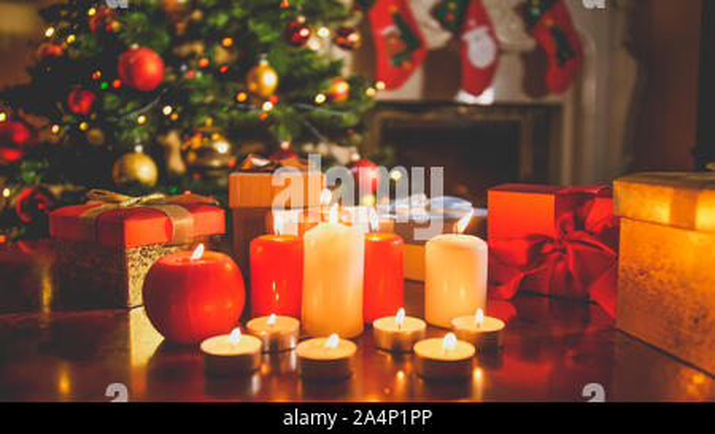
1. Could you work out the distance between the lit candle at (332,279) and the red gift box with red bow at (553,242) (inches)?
About 8 in.
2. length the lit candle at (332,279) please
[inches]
4 in end to end.
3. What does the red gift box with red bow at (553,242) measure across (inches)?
It's about 5 in across.
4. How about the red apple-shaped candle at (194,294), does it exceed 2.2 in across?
Yes.
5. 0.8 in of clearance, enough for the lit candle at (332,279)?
No.
